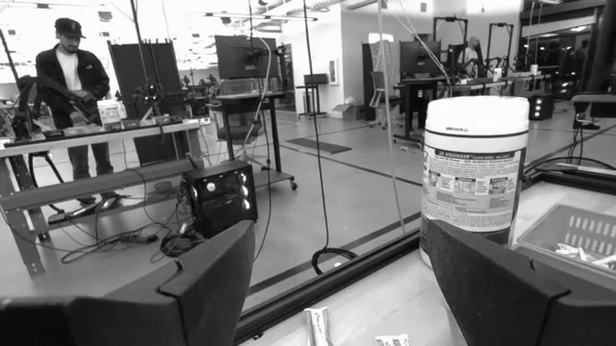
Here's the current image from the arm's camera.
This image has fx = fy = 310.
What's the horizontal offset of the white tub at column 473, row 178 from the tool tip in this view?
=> Roughly 0.161 m to the right.
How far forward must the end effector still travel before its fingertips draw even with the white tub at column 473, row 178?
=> Around 0.210 m to go.
